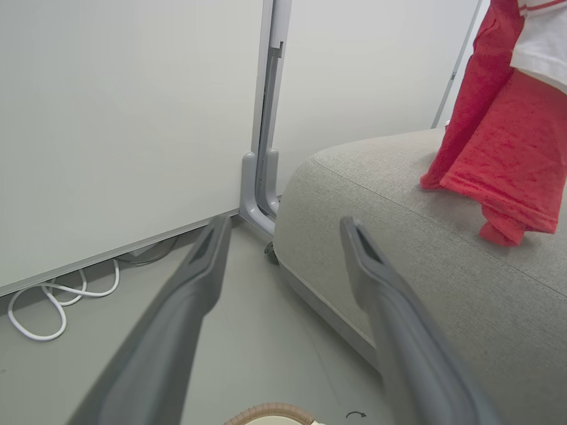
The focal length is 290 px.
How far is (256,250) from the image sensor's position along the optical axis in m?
0.79

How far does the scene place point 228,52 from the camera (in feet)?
1.90

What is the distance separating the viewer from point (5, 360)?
0.48 meters

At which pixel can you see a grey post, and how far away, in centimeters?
[266, 147], 77.8 centimeters

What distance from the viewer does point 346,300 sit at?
46.7 cm

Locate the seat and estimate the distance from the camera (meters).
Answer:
[448,296], 0.335 meters

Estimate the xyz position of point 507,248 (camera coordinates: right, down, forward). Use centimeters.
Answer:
(25.3, 4.1, 31.3)

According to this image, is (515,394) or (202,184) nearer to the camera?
(515,394)

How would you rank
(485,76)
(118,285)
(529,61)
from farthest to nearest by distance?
(118,285), (485,76), (529,61)

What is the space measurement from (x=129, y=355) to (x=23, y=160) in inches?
21.48

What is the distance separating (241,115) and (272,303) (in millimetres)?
438

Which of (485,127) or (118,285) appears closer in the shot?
(485,127)

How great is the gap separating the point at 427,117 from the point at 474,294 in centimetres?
129.4

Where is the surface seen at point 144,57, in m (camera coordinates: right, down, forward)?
(-0.236, -0.264, 0.485)

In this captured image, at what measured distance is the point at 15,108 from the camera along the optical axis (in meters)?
0.41

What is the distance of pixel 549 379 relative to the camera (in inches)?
10.63

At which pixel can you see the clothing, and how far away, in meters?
[508, 147], 0.290 meters

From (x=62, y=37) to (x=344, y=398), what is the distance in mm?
713

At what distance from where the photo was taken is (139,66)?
0.49 metres

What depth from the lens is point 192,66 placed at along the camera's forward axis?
0.55 meters
